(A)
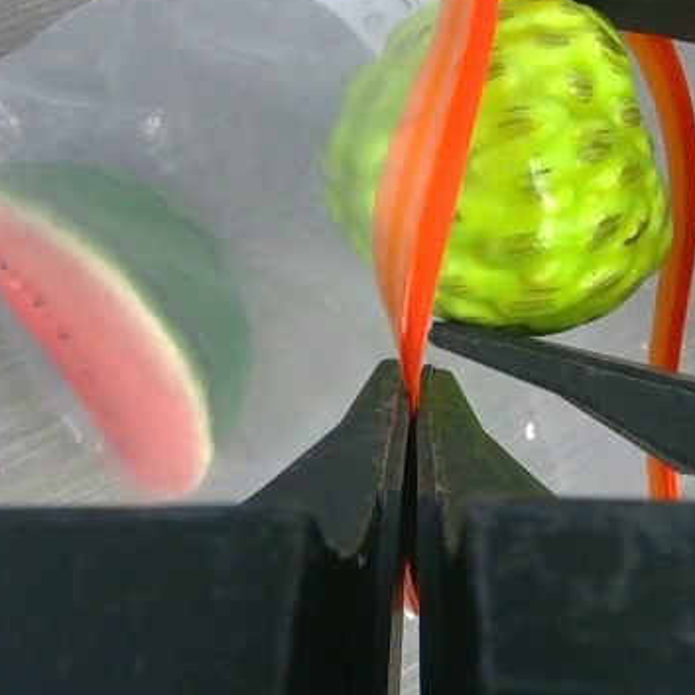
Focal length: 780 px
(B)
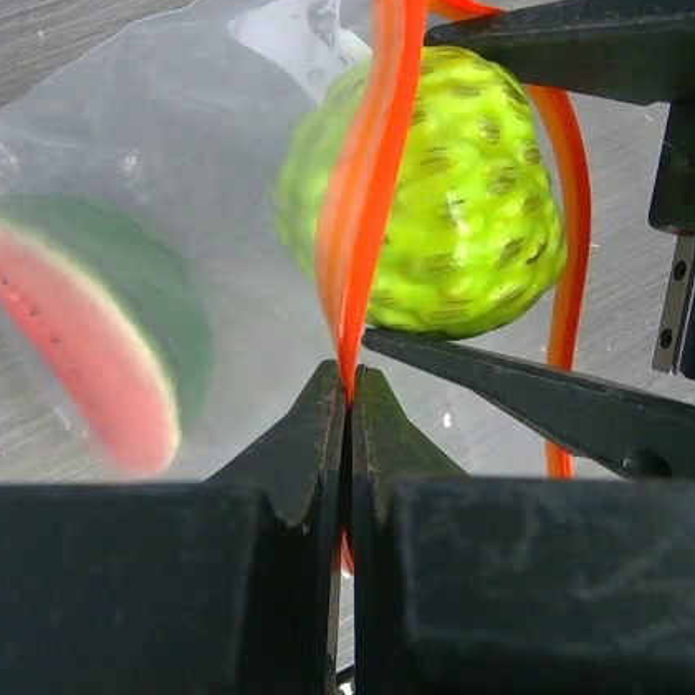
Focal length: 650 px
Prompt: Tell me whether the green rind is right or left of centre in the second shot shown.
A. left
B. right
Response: A

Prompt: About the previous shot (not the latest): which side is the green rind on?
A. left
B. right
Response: A

